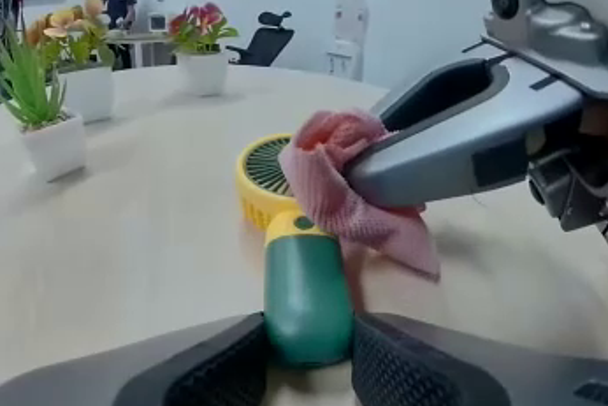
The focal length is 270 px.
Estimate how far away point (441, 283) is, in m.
0.148
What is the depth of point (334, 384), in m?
0.096
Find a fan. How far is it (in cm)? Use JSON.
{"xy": [306, 289], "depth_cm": 10.9}
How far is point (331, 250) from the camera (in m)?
0.120
